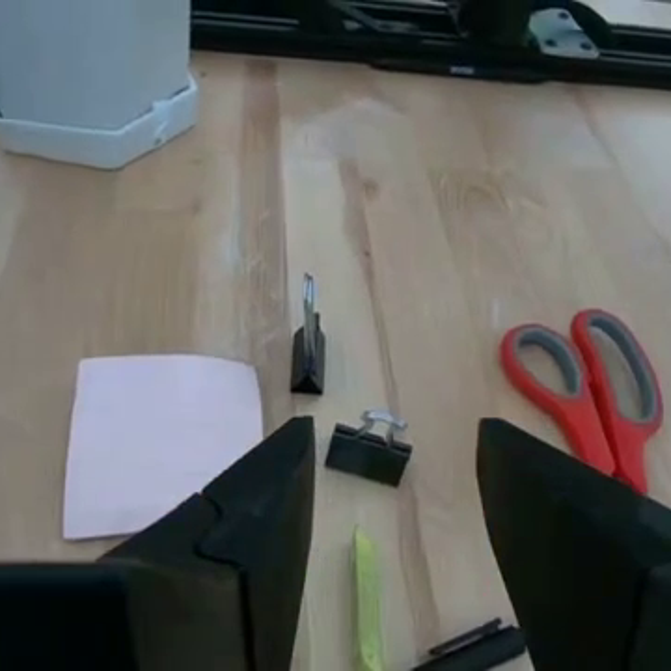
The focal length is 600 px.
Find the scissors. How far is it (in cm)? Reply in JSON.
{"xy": [608, 437], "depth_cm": 27.2}
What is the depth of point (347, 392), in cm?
27.4
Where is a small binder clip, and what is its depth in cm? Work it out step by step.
Location: (368, 455)
Opposite edges: (335, 432), (408, 454)
Size in the image = sqrt((408 - 335)**2 + (454 - 432)**2) = 76 px
Physical size ~ 3.0 cm
Depth = focal length * physical size / size in the image = 600 * 3.0 / 76 = 23.7 cm
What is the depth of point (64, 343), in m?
0.269
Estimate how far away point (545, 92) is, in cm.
47.3
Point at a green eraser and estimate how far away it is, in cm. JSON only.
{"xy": [368, 625], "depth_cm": 21.2}
